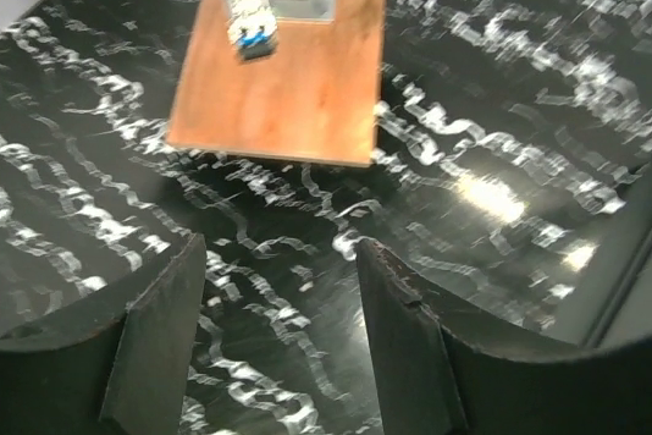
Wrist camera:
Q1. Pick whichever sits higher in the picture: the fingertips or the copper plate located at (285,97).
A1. The copper plate located at (285,97).

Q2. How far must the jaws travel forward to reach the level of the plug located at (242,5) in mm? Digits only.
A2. 70

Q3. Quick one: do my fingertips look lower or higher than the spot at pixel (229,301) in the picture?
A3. Higher.

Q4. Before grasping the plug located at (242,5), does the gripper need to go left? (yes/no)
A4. Yes.

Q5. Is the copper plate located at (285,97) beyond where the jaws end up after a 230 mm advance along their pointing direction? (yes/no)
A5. Yes.

